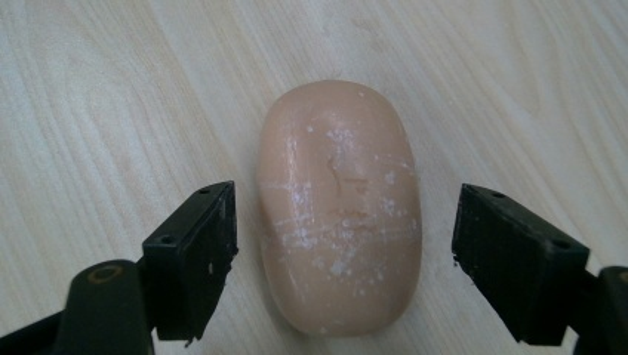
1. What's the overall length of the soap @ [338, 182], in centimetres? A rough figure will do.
9
